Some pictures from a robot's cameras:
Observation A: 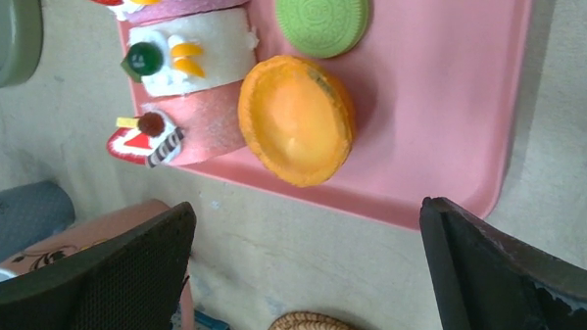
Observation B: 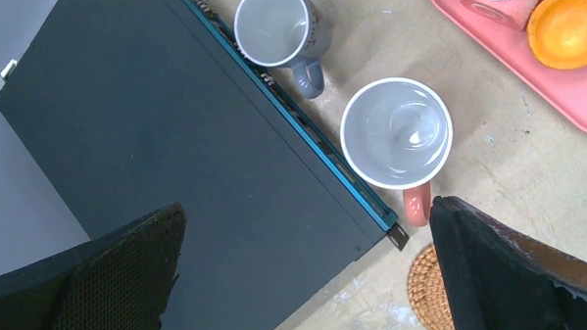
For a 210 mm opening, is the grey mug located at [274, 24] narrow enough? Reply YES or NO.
YES
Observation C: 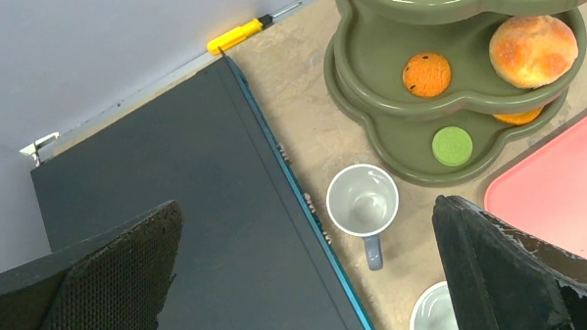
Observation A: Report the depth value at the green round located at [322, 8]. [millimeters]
roughly 188 mm
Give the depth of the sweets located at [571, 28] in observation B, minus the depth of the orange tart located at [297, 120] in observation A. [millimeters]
118 mm
